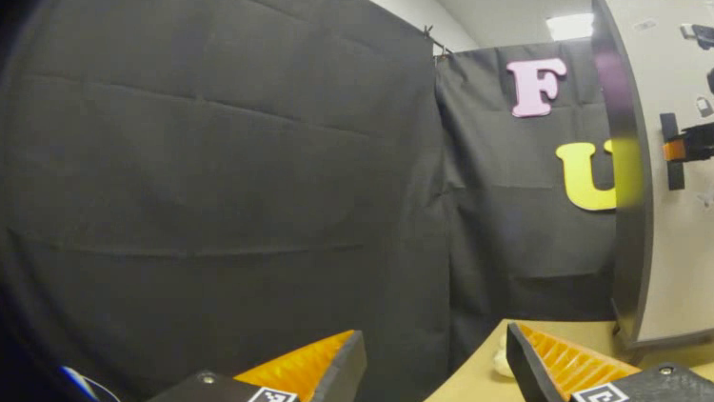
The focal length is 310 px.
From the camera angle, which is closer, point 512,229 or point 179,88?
point 179,88

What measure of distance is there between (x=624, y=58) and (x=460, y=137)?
0.937 meters

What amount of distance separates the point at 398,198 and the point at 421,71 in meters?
0.706

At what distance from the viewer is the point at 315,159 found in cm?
86.9

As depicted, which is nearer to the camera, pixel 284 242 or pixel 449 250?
pixel 284 242

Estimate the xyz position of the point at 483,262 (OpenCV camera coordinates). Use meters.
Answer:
(0.518, 0.306, 1.183)

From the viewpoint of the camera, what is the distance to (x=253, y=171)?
0.735m

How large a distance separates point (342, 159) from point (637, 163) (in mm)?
790

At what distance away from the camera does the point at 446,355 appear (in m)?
1.193

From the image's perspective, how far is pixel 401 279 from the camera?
107.4 centimetres

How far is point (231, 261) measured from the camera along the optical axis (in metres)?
0.683

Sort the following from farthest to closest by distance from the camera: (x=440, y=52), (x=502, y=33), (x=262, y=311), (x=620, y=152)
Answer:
(x=502, y=33) > (x=440, y=52) > (x=262, y=311) > (x=620, y=152)

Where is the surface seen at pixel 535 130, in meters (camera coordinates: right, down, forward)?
(0.784, -0.355, 1.148)

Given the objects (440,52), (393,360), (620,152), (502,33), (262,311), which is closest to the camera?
(620,152)

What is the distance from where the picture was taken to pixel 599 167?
3.183ft

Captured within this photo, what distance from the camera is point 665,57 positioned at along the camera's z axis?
272mm

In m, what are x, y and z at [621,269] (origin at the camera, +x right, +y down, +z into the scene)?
(0.615, 0.213, 0.513)

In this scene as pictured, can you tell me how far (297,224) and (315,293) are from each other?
230 millimetres

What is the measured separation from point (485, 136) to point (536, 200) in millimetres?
401

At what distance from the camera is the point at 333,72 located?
91.6cm

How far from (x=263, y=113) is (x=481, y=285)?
3.652ft

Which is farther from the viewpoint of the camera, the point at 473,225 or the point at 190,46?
the point at 473,225

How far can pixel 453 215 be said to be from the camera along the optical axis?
1.268m
